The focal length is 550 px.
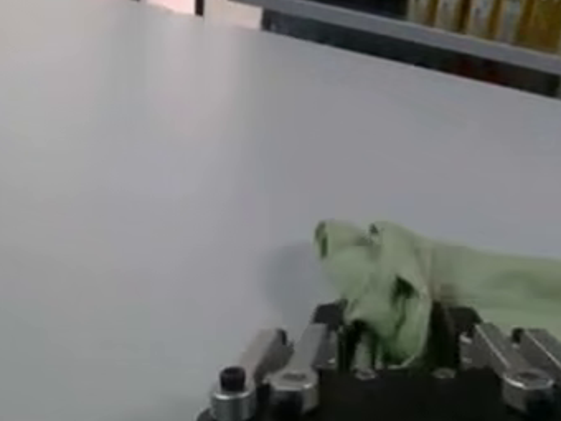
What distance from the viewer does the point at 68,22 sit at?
1.943 ft

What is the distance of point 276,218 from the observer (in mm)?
308

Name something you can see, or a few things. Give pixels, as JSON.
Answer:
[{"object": "T-shirt", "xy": [386, 281]}]

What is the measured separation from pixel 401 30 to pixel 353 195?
1.024 metres

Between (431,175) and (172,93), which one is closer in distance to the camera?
(431,175)

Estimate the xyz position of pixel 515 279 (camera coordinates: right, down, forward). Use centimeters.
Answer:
(11.7, 3.5, 25.9)

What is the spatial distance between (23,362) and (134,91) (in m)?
0.280

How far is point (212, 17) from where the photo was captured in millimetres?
1941

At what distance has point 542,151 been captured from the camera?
1.415 ft

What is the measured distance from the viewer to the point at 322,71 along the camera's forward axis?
1.806 feet

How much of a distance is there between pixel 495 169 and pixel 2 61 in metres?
0.402

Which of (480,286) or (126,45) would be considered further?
(126,45)

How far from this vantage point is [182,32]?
61.1 centimetres

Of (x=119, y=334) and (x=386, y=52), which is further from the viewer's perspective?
(x=386, y=52)

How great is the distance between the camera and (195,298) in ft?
0.812

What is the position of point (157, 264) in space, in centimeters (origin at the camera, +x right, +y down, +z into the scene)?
(-5.5, 2.5, 26.4)

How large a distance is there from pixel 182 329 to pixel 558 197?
0.275 metres

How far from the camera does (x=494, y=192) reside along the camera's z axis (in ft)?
1.179
